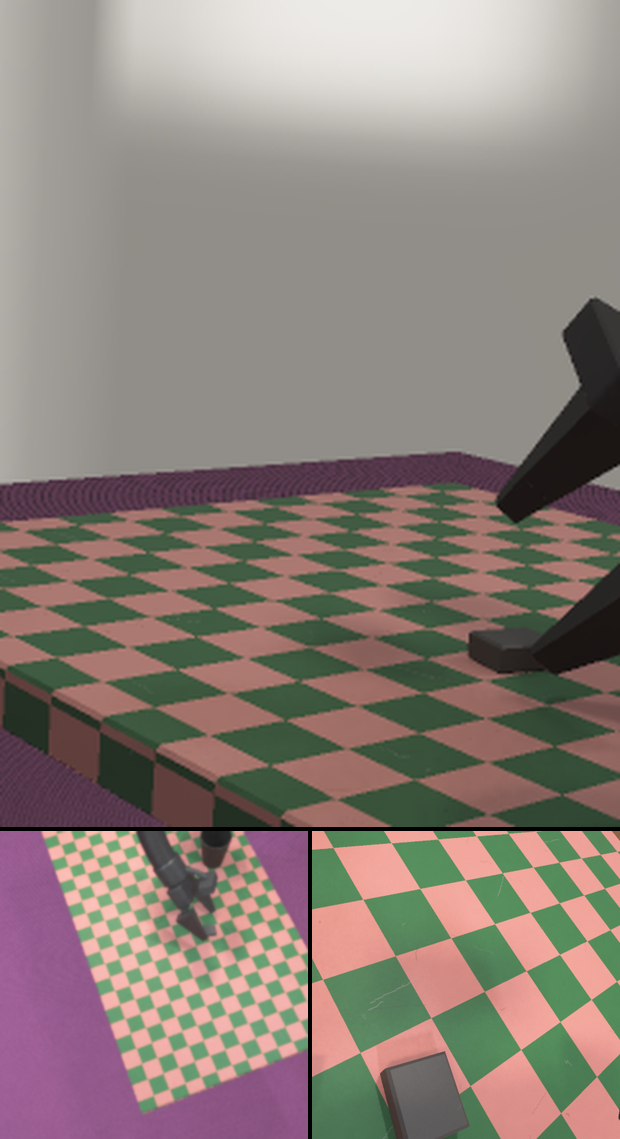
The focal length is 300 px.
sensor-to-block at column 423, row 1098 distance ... 0.121 m
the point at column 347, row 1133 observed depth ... 0.116 m
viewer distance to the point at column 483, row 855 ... 0.233 m
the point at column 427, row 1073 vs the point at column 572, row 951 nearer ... The point at column 427, row 1073
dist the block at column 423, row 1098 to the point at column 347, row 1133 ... 0.032 m
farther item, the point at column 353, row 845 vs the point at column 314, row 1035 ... The point at column 353, row 845
